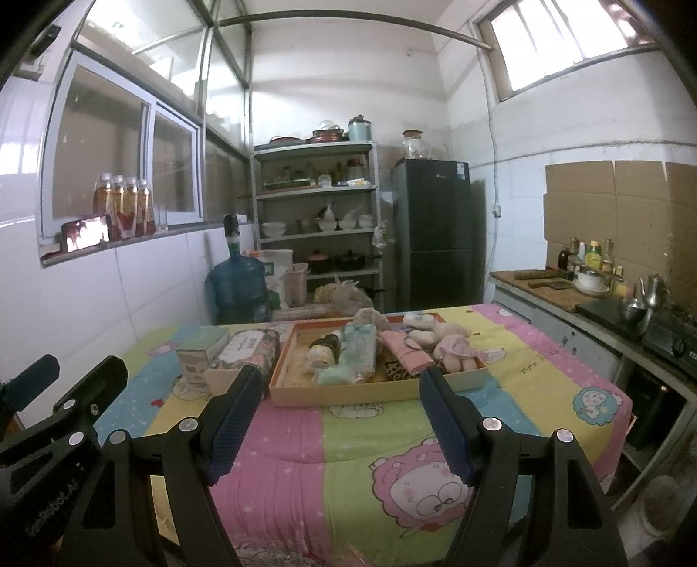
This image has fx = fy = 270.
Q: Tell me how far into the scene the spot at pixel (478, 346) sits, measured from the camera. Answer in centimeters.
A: 44 cm.
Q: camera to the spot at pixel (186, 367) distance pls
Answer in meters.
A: 0.38 m.
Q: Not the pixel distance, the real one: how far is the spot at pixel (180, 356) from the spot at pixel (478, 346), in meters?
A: 0.52 m.
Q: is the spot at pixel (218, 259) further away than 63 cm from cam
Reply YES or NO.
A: YES.
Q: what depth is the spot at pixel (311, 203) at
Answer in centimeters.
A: 224 cm.
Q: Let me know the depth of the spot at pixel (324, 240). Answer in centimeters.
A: 232 cm.
